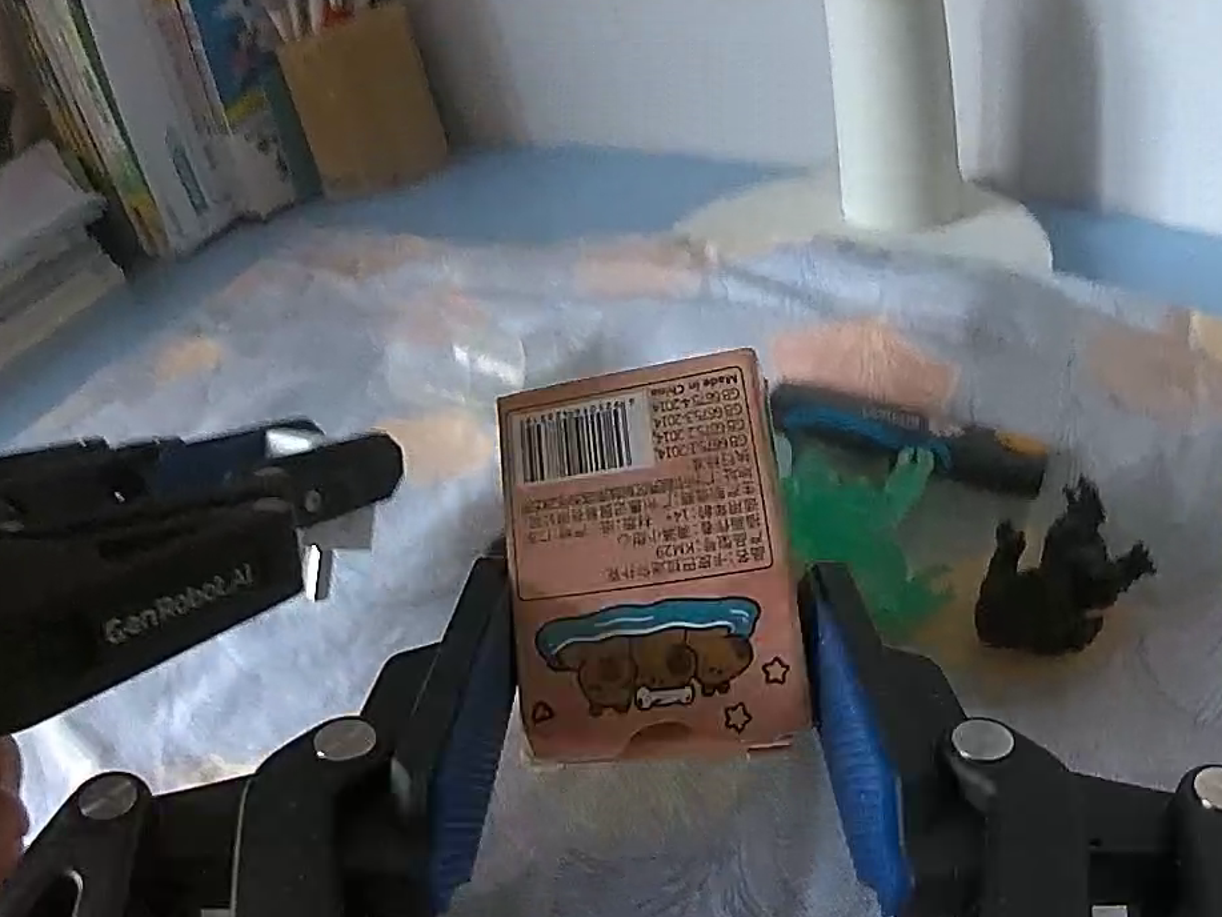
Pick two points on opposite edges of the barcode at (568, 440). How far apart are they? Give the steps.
Actual size ~ 2.2 cm
Opposite edges: (515, 449), (649, 428)
Apparent size = sqrt((649 - 515)**2 + (449 - 428)**2) = 136 px
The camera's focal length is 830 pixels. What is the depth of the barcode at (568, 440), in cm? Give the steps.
Depth = focal length * actual size / apparent size = 830 * 2.2 / 136 = 13.4 cm
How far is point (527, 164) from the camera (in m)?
0.53
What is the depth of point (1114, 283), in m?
0.29
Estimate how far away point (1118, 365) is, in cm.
23.2
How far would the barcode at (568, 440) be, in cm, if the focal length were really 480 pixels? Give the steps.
Depth = focal length * actual size / apparent size = 480 * 2.2 / 136 = 7.8 cm
